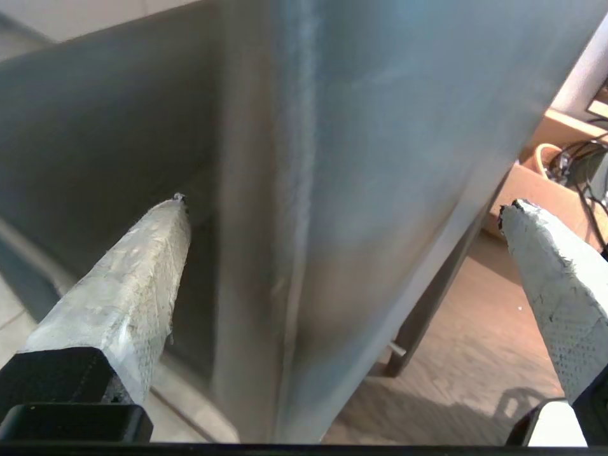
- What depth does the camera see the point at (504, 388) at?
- 83.3 centimetres from the camera.
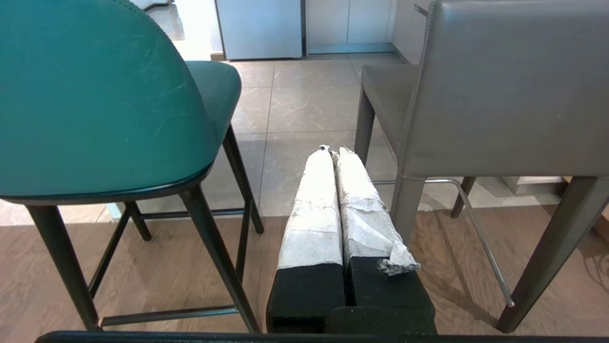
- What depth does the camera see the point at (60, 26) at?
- 28.9 centimetres from the camera.
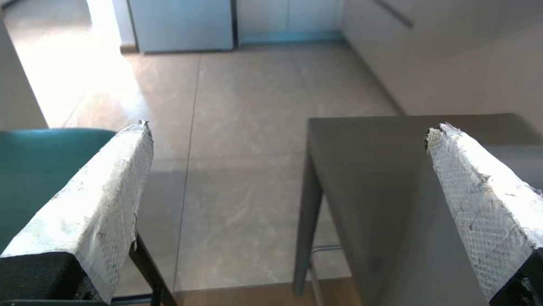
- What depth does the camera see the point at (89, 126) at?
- 164.5 centimetres from the camera.
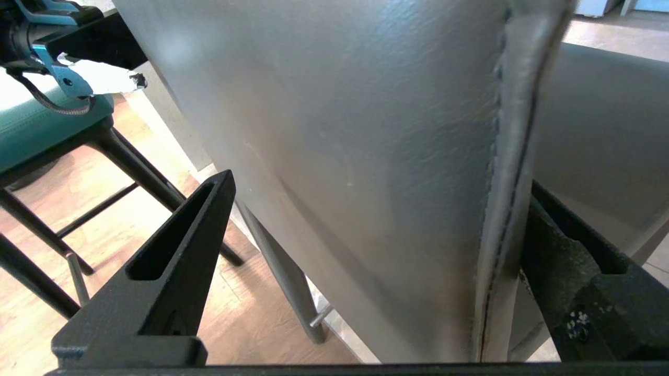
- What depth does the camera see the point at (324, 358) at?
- 75.9 centimetres from the camera.
